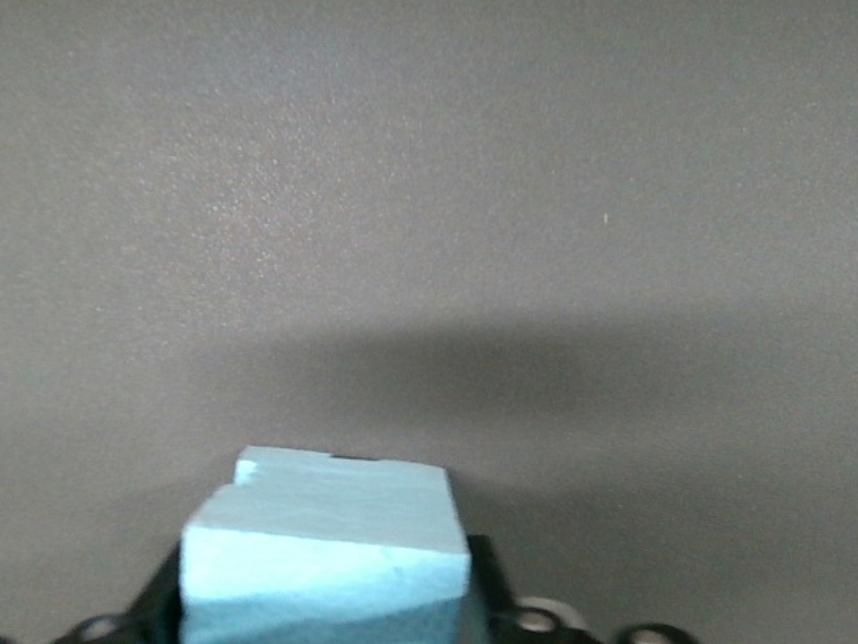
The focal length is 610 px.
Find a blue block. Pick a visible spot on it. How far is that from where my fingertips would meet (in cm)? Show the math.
Where the fingertips would meet: pixel (337, 590), depth ≈ 16.4 cm
Blue block: pixel (327, 564), depth ≈ 11.7 cm
Forward = object depth - fingertip depth = 11.7 - 16.4 = -4.7 cm
Right of the fingertips ≈ 0.1 cm
Down from the fingertips ≈ -2.3 cm
Total distance = √(forward² + right² + down²) = √((-4.7)² + 0.1² + (-2.3)²) = 5.2 cm
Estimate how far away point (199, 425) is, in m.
0.18
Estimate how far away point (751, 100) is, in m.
0.17
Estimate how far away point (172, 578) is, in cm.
13.4
